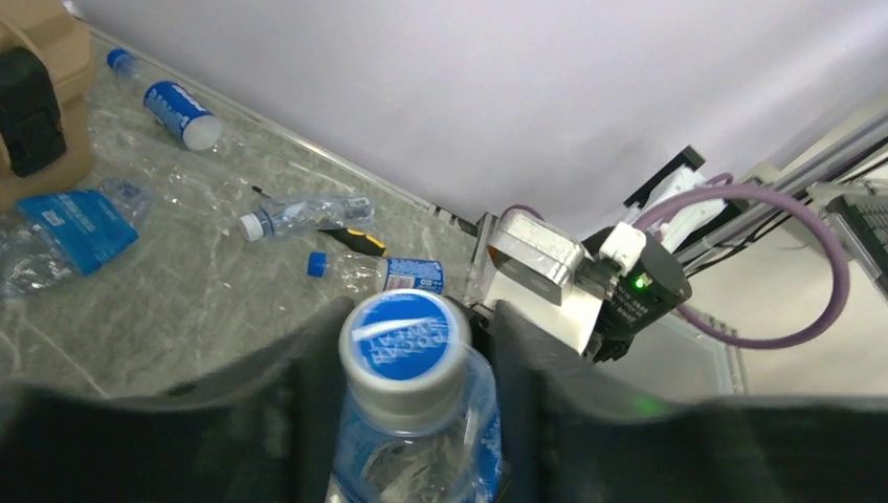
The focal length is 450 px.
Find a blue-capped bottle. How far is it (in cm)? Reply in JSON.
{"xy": [186, 117], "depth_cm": 56.0}
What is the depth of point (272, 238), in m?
0.58
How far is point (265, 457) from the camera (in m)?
0.07
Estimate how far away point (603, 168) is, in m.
0.67
